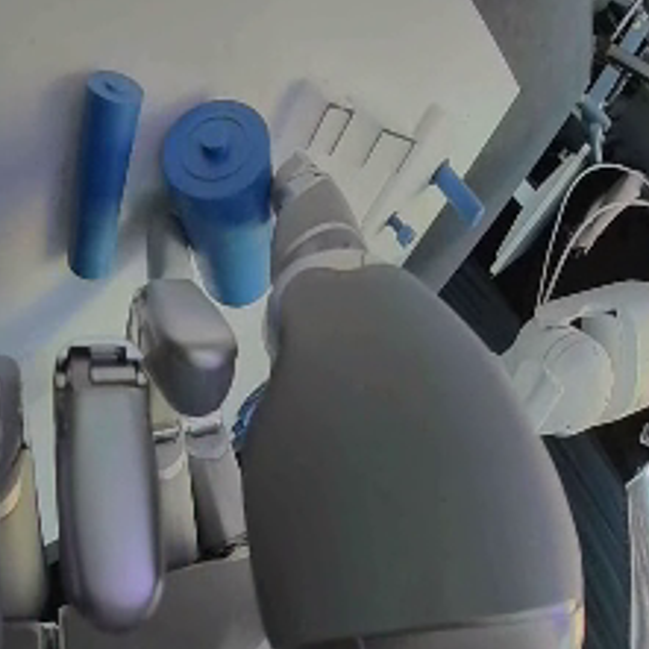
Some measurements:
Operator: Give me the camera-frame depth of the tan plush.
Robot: not in the image
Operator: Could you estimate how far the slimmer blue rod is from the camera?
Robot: 86 millimeters
